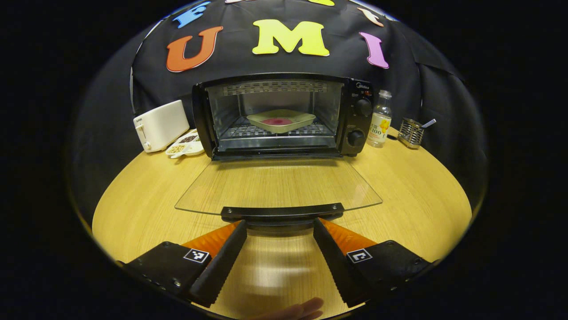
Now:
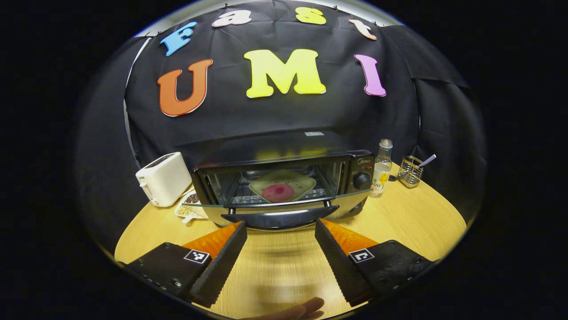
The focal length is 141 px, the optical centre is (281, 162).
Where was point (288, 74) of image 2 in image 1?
[293, 38]
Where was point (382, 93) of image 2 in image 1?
[385, 66]
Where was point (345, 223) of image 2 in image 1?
[347, 161]
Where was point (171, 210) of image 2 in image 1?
[163, 153]
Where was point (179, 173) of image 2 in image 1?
[178, 118]
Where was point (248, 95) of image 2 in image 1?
[254, 52]
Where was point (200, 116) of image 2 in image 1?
[204, 70]
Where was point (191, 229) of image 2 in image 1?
[178, 166]
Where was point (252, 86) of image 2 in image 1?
[258, 45]
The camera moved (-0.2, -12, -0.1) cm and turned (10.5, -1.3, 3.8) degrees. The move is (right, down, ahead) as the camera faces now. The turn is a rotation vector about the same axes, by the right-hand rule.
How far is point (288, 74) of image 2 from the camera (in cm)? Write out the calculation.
In image 1: (293, 38)
Lens distortion: too large to triangulate
Depth ~ 47.0 cm
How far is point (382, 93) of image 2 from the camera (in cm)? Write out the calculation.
In image 1: (385, 66)
Lens distortion: too large to triangulate
Depth ~ 48.7 cm
